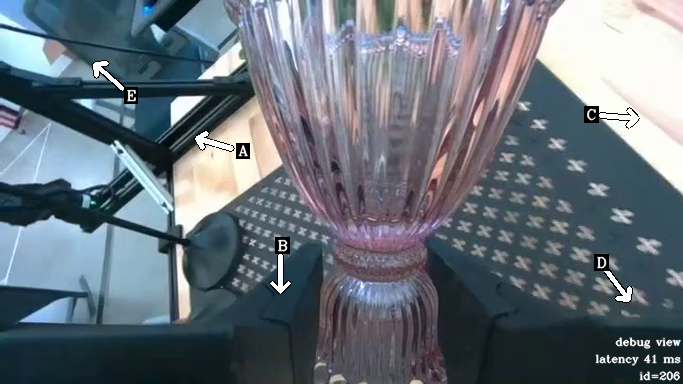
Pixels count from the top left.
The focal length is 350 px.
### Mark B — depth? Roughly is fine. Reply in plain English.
The depth at mark B is 7 centimetres.

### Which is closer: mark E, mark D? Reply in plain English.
Looking at mark E and mark D, what sits nearer the lens is mark D.

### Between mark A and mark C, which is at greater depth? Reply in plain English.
Between mark A and mark C, the one lying at greater depth is mark A.

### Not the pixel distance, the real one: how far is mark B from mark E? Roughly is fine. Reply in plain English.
From mark B to mark E it is 223 centimetres.

